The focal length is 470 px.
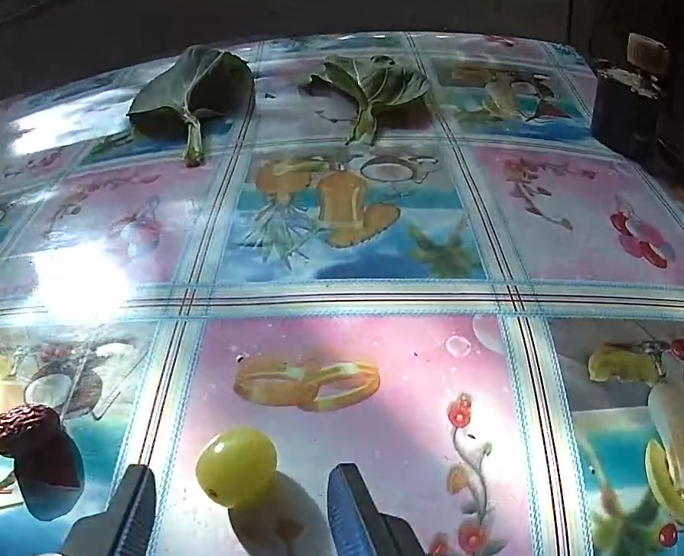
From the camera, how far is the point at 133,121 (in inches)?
14.54

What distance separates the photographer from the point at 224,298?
20.3 cm

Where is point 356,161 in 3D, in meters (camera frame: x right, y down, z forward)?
(0.011, -0.072, 0.286)

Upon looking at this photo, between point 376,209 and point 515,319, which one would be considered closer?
point 515,319

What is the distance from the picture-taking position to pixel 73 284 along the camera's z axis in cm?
21.6

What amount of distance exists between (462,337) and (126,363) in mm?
138

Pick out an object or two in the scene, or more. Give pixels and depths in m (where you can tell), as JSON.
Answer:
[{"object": "green grape", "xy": [237, 468], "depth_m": 0.126}, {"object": "dark jar", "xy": [623, 112]}]

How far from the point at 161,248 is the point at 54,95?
14.31 inches

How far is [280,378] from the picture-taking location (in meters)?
0.172

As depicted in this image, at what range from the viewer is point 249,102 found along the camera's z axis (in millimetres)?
368

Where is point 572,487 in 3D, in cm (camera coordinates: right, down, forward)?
(8.3, 6.6, 13.6)

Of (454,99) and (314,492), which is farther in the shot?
(454,99)

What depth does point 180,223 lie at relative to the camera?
247 mm

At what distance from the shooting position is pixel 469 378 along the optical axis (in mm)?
170

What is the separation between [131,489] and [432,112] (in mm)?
328

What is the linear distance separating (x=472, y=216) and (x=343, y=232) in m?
0.070

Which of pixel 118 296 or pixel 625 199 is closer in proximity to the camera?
pixel 118 296

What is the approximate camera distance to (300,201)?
0.836 feet
